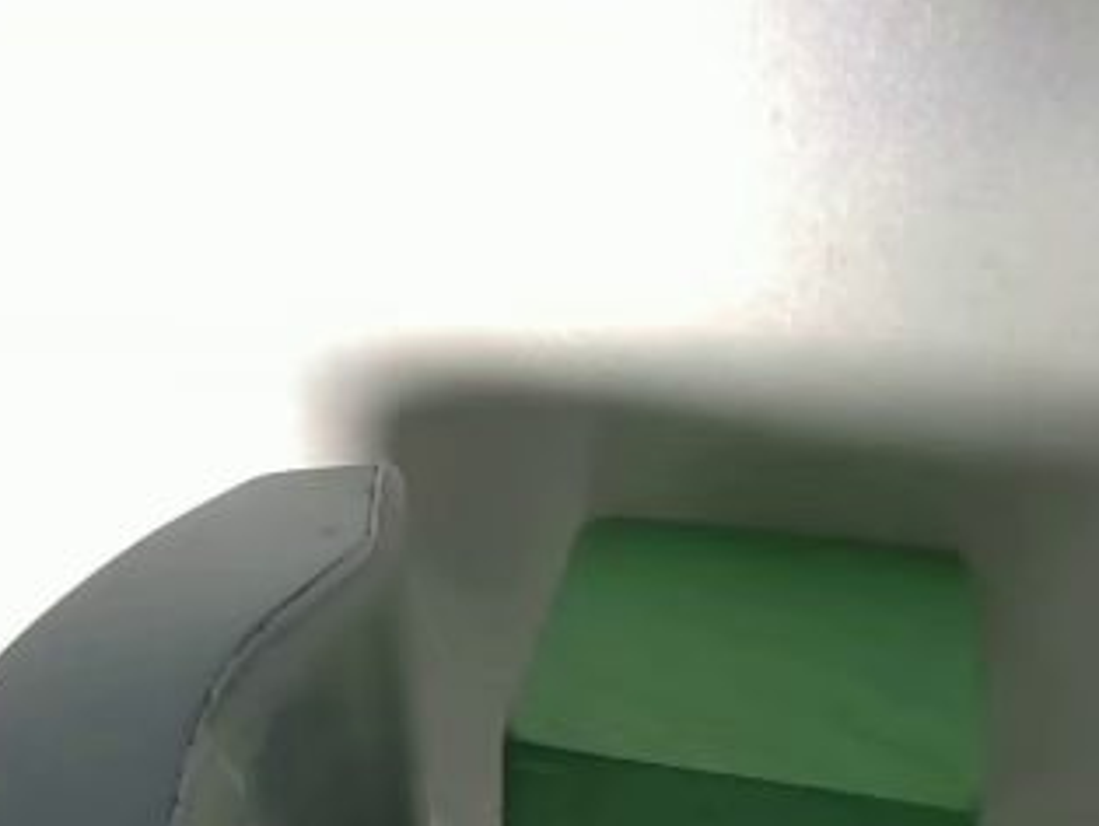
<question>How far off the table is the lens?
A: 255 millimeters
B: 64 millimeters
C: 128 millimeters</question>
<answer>C</answer>
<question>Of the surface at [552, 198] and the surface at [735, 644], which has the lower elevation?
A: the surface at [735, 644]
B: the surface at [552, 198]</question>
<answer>B</answer>
